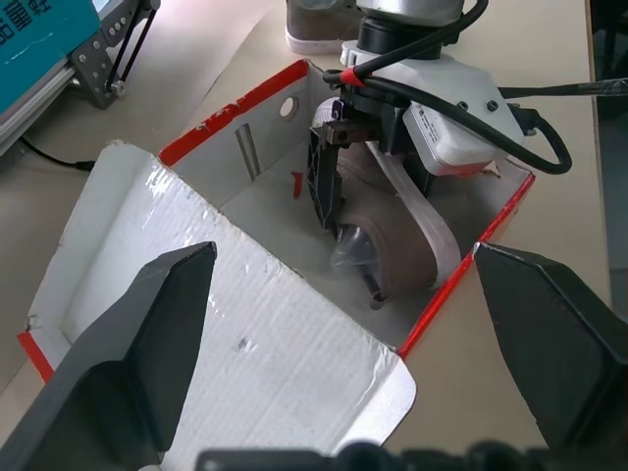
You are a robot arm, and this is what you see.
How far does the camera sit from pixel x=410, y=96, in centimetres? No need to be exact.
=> 19 cm.
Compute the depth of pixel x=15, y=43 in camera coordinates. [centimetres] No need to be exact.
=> 30 cm.
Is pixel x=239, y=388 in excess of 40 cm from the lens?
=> Nope.
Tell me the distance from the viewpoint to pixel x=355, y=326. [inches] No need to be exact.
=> 7 in.
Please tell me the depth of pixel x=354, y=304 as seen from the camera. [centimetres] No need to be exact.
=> 27 cm.
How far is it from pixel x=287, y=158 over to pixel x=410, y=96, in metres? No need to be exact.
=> 0.17 m.
